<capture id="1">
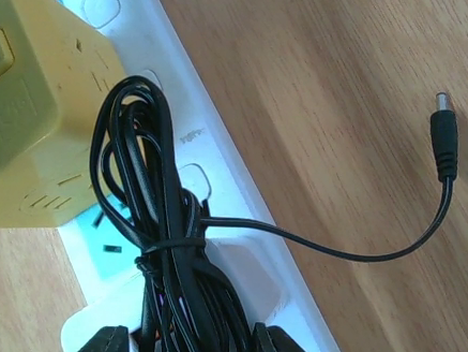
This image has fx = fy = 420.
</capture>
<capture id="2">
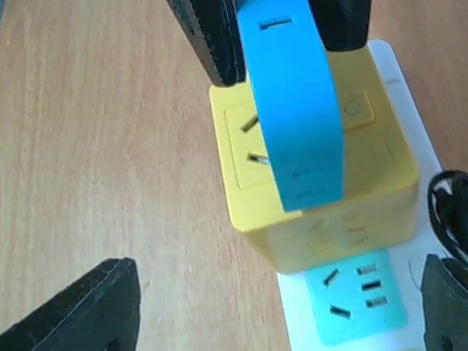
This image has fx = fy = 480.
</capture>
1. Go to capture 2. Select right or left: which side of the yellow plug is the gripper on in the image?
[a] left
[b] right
a
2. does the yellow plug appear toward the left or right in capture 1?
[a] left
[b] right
a
